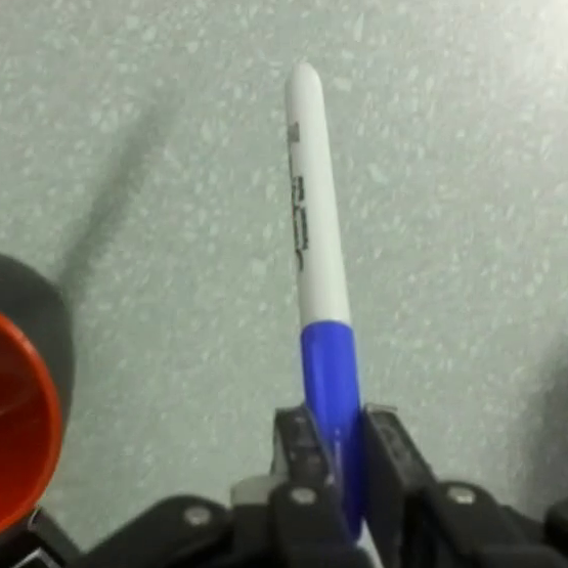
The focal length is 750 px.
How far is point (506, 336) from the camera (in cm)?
30.9
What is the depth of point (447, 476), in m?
0.330
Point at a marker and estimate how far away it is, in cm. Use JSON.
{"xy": [332, 392], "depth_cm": 16.9}
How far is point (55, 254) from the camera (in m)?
0.298
